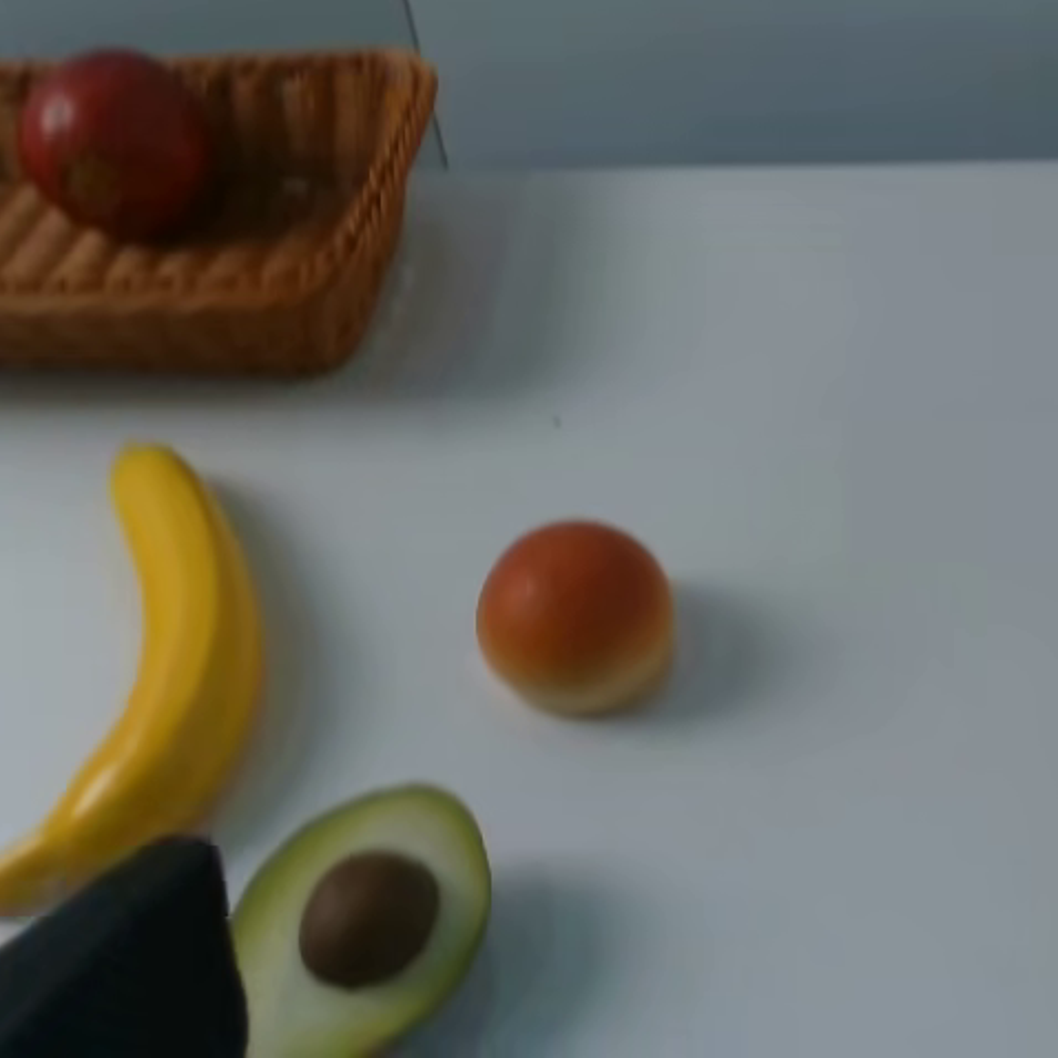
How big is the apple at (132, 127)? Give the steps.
Physical span ≈ 7.9 cm
Edges: (55, 205), (180, 80)
Apparent span = sqrt((180 - 55)^2 + (205 - 80)^2) = 177 px
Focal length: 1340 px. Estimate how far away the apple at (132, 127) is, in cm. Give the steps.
Distance from the camera = focal length * physical span / apparent span = 1340 * 7.9 / 177 = 59.8 cm
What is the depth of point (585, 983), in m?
0.386
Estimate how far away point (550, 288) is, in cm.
59.4
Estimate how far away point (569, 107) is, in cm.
73.6
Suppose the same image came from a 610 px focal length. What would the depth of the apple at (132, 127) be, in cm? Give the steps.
Distance from the camera = focal length * physical span / apparent span = 610 * 7.9 / 177 = 27.2 cm
